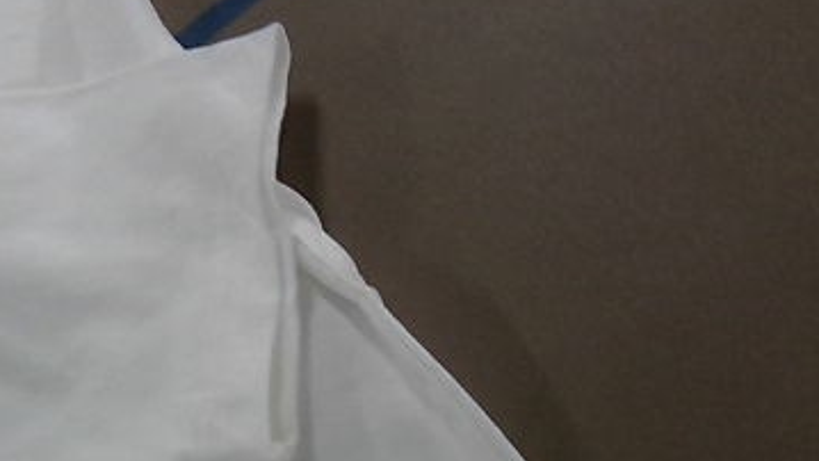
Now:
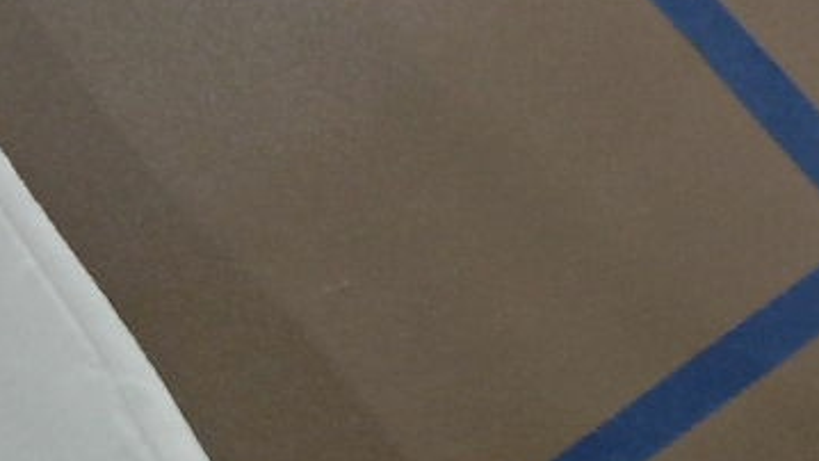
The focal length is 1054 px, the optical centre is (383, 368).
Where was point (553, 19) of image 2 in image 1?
out of view
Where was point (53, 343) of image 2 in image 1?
out of view
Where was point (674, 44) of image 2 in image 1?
out of view
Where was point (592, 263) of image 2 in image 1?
out of view
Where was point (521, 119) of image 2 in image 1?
out of view
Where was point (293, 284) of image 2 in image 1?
out of view
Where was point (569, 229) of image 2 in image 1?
out of view
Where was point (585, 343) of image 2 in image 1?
out of view
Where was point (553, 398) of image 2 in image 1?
out of view
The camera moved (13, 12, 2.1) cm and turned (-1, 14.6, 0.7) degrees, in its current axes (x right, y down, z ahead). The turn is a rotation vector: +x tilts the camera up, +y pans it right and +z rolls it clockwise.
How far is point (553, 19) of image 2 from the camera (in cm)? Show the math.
In image 1: out of view, so can't triangulate
Depth ≈ 21.2 cm
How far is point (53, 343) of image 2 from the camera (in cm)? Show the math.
In image 1: out of view, so can't triangulate
Depth ≈ 18.7 cm
